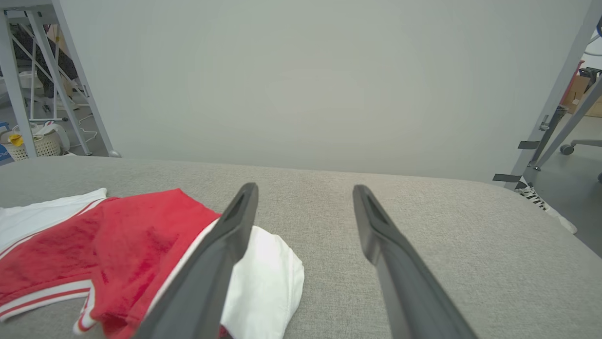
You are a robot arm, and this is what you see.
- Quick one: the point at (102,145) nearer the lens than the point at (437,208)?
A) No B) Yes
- A
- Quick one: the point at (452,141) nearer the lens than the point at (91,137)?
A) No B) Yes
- B
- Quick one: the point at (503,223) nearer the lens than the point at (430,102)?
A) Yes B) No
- A
